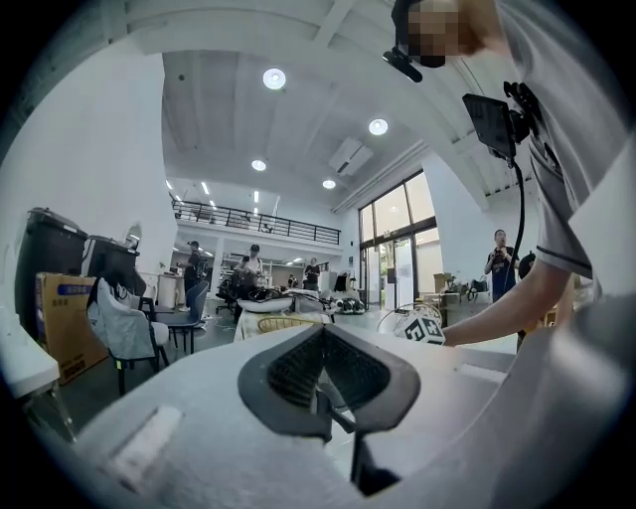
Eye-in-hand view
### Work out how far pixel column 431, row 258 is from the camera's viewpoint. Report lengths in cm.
roughly 357.5 centimeters

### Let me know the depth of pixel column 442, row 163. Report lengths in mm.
roughly 3038 millimeters

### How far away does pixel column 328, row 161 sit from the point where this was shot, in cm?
roughly 562.9 centimeters

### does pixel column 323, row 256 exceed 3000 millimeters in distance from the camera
yep

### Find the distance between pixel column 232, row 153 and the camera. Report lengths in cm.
roughly 521.0 centimeters

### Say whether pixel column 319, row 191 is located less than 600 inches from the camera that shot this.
yep

